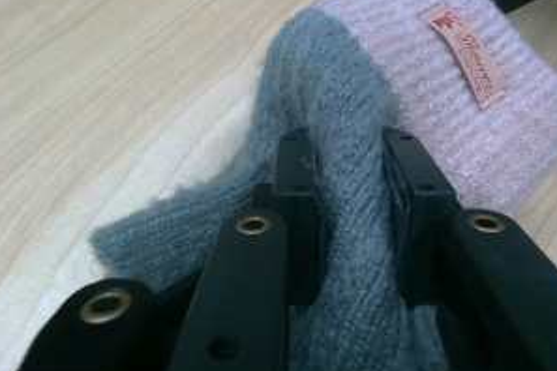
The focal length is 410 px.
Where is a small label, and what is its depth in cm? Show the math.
Location: (479, 66)
Opposite edges: (437, 7), (496, 98)
Size in the image = √((496 − 437)² + (98 − 7)²) = 108 px
True size ≈ 2.8 cm
Depth = focal length × true size ÷ size in the image = 410 × 2.8 ÷ 108 = 10.6 cm
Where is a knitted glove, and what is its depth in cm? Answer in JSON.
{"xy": [362, 74], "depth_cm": 9.4}
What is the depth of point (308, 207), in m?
0.079
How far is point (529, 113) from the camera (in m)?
0.110
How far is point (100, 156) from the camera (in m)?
0.163
